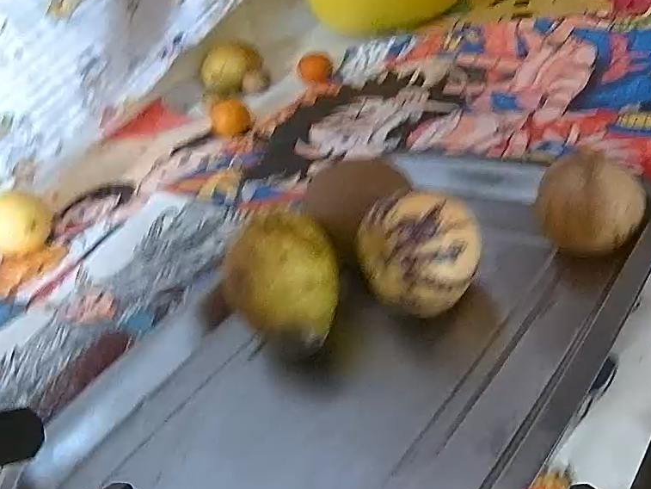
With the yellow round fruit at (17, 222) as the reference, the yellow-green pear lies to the right in the picture.
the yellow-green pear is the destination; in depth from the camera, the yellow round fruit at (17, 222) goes closer
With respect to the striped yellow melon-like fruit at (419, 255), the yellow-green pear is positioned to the left in the frame.
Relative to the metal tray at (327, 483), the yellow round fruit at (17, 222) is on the left in the image.
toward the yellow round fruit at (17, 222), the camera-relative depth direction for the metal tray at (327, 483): farther
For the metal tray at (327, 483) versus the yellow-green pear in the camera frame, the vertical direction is down.
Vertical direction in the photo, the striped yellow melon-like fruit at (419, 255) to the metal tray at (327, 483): down.
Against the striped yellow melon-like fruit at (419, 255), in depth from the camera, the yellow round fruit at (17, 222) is farther.
